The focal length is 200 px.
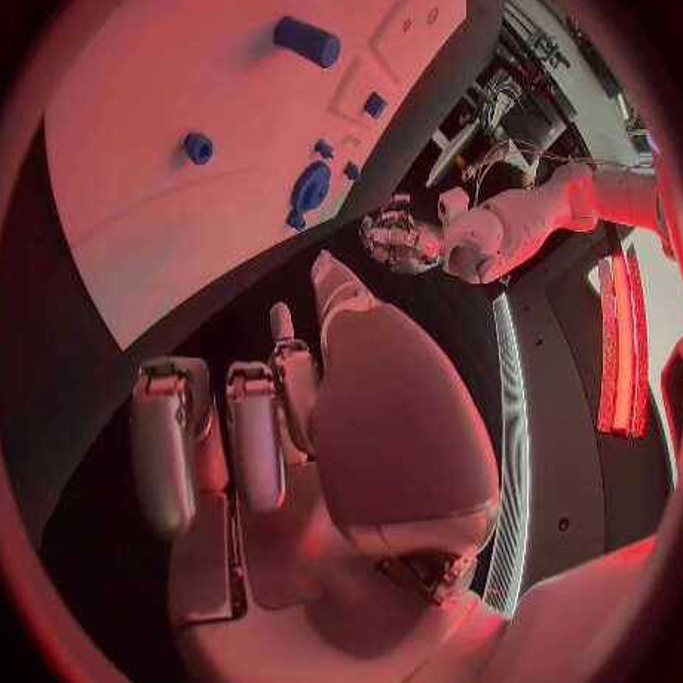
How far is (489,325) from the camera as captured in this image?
176.0 centimetres

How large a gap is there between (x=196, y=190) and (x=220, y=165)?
0.070ft

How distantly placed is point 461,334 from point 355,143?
1.512m

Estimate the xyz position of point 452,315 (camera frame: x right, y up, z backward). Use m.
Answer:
(0.881, 0.166, -1.447)

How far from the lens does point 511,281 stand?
6.342ft

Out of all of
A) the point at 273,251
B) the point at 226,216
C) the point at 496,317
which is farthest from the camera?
the point at 496,317

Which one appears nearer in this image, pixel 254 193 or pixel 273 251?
pixel 254 193

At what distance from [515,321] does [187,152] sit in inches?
100.20

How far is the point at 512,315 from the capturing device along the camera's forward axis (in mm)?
1747

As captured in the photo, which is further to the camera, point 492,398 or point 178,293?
point 492,398

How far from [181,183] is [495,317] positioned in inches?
105.50

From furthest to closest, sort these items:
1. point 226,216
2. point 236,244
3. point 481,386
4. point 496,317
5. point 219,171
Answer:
1. point 496,317
2. point 481,386
3. point 236,244
4. point 226,216
5. point 219,171

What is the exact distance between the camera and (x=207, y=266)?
168mm

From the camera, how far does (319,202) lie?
0.788 ft

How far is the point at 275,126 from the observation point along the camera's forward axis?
0.115m

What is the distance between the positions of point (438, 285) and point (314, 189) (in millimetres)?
1560

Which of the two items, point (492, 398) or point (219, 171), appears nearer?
point (219, 171)

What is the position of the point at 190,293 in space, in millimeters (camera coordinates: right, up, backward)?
(-155, 40, -169)

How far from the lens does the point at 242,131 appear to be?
0.095m

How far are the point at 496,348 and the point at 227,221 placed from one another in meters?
2.285

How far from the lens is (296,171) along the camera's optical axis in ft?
0.608

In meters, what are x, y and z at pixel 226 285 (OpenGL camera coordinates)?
(-0.155, 0.061, -0.239)

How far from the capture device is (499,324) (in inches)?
72.74
